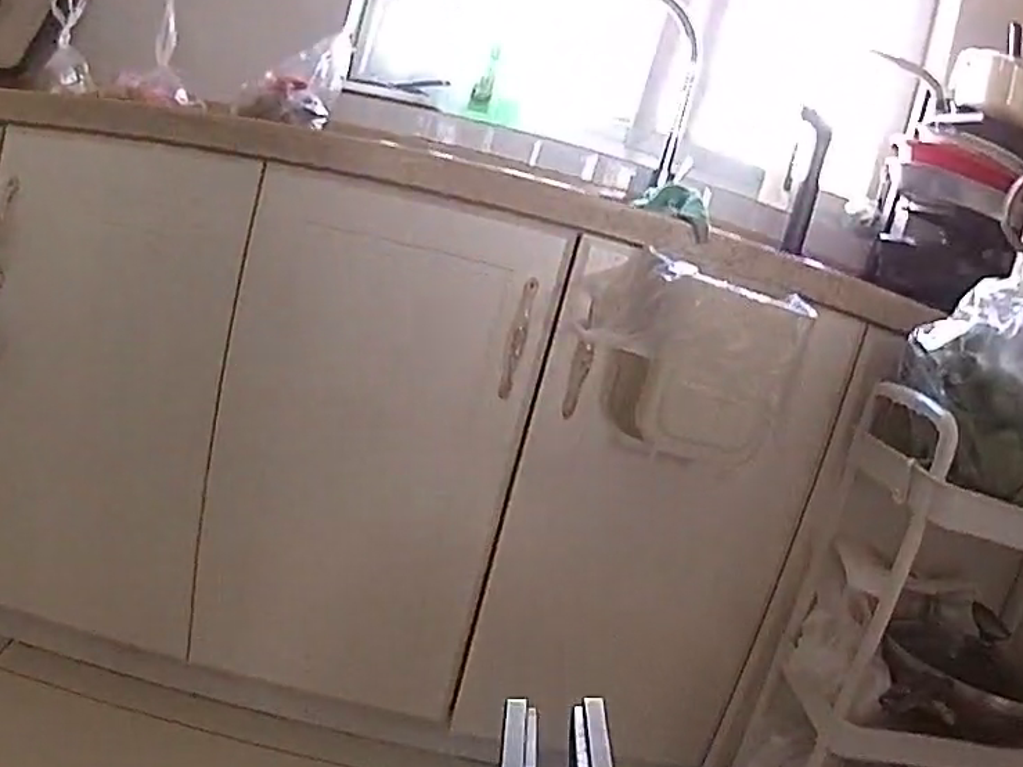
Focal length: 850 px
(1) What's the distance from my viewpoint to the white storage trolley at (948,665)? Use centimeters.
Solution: Approximately 90.8 centimeters.
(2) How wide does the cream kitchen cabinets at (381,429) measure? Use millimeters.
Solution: 373 millimeters
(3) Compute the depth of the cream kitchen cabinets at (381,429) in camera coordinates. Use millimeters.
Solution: Depth: 1000 millimeters.
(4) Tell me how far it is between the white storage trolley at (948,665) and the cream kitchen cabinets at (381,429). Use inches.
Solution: Roughly 28.7 inches in a straight line.
